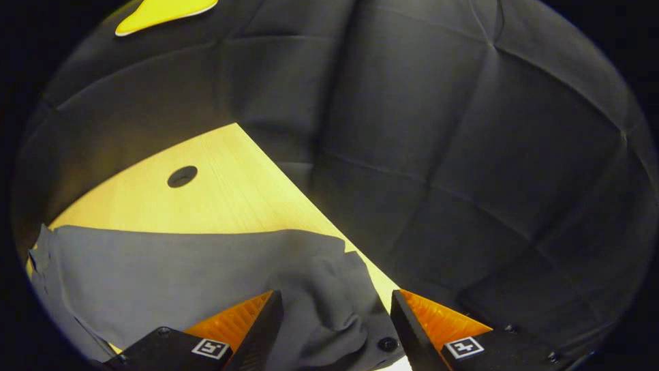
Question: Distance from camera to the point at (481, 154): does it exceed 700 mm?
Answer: no

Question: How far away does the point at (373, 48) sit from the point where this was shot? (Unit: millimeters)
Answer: approximately 342 mm

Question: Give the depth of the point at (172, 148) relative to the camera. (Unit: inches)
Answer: approximately 13.7 in

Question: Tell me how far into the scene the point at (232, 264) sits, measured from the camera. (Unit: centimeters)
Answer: approximately 19.1 cm

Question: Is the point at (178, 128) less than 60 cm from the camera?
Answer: yes

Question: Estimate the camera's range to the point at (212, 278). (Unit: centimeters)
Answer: approximately 17.5 cm

